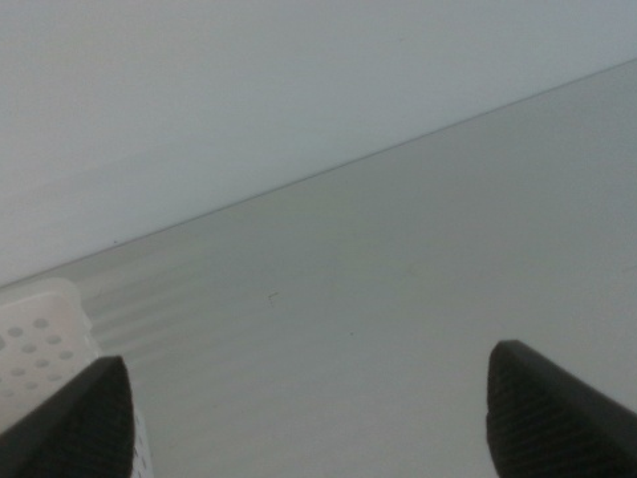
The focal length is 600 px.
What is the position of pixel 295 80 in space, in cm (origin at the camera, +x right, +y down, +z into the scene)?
(-1.9, -12.7, 48.1)

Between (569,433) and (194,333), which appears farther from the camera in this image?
(194,333)

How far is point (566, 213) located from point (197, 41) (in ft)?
1.054

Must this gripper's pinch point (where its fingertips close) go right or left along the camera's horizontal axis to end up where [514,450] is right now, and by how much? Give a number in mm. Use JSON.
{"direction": "right", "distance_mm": 34}

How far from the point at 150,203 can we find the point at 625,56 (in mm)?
467

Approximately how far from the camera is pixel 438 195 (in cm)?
53.6

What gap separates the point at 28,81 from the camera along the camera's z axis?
1.368ft

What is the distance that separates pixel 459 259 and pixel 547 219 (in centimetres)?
8.1

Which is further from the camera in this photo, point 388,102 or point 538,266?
point 388,102

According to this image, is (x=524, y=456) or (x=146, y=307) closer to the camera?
(x=524, y=456)

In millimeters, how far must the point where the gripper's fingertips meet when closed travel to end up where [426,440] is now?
299

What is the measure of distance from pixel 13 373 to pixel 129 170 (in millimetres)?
194

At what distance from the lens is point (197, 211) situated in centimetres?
55.7

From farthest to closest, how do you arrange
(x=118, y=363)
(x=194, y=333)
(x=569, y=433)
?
1. (x=194, y=333)
2. (x=118, y=363)
3. (x=569, y=433)

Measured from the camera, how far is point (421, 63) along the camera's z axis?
1.668ft

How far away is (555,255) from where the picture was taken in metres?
0.473

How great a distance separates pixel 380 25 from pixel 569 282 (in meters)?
0.242

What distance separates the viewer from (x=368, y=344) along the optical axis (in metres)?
0.447

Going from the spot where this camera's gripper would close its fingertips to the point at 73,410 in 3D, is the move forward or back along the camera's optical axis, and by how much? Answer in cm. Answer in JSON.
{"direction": "back", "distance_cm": 2.8}

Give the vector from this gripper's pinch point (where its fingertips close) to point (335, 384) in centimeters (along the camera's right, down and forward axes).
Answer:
(1.2, 7.5, 31.1)

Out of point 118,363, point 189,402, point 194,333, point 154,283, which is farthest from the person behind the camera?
point 154,283

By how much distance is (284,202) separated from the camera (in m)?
0.564

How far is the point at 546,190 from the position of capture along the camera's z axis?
520 mm

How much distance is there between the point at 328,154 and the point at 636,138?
0.892ft

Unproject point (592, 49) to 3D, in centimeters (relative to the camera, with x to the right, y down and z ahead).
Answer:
(25.1, -17.3, 56.2)

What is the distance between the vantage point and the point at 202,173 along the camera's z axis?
52.3 centimetres

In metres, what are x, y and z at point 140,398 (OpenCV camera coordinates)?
(-0.134, 0.120, 0.448)
